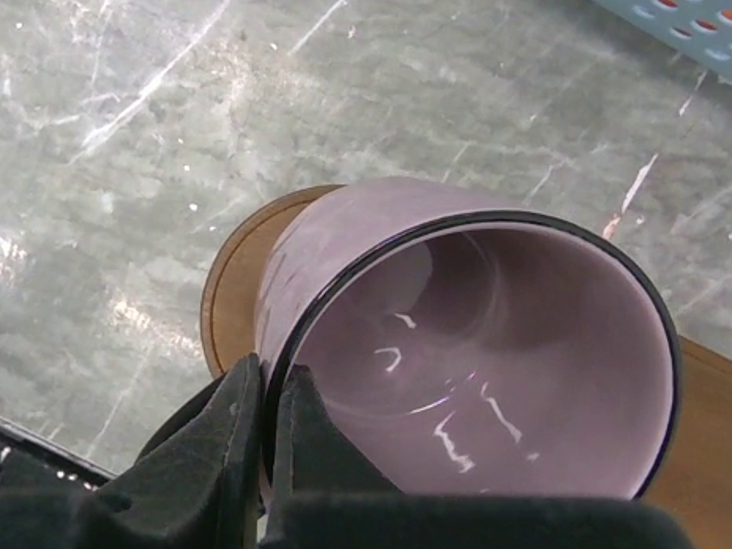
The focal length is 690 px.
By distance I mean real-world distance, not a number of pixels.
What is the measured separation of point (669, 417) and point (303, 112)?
0.563ft

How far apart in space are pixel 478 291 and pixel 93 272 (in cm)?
16.1

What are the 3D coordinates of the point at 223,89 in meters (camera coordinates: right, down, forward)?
(-0.055, -0.071, 0.260)

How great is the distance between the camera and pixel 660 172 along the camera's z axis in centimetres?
27.6

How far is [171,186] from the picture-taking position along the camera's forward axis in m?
0.264

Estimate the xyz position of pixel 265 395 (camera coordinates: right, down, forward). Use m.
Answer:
(-0.018, 0.022, 0.123)

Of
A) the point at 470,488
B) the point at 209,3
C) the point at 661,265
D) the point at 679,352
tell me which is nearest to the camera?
the point at 679,352

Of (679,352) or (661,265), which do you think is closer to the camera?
(679,352)

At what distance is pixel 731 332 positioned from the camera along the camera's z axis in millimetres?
288

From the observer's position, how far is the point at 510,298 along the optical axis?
183mm

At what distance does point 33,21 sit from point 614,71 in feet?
0.725

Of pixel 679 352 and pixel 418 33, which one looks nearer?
pixel 679 352

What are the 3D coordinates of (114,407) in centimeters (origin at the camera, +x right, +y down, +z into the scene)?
(-10.6, 5.6, 27.7)

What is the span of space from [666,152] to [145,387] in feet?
0.744

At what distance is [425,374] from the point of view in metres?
0.191

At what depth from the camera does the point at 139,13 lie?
0.831 ft

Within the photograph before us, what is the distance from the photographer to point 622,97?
0.270 m

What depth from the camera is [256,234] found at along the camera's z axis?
9.57 inches

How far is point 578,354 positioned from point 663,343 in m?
0.024

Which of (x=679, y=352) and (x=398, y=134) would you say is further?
(x=398, y=134)

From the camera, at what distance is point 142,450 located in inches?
10.93

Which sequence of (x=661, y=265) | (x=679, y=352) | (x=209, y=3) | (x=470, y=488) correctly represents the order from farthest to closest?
(x=661, y=265), (x=209, y=3), (x=470, y=488), (x=679, y=352)

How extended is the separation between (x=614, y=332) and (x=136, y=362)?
19.2cm
